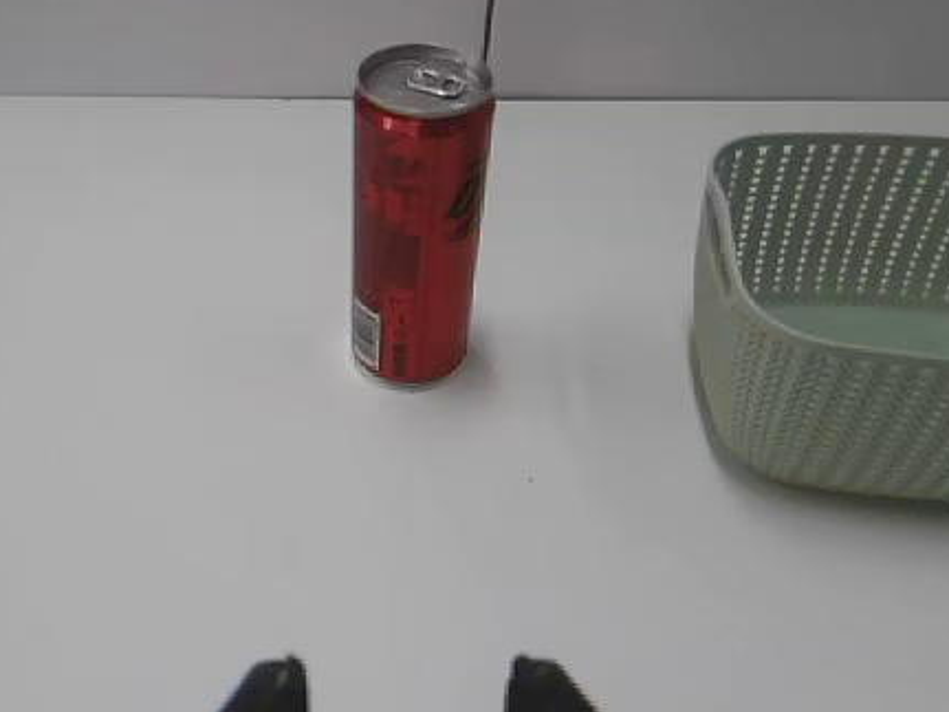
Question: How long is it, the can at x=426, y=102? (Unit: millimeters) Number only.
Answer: 152

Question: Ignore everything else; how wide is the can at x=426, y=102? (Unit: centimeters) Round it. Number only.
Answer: 5

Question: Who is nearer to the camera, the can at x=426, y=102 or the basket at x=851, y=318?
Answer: can

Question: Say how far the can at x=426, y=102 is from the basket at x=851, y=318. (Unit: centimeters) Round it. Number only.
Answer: 27

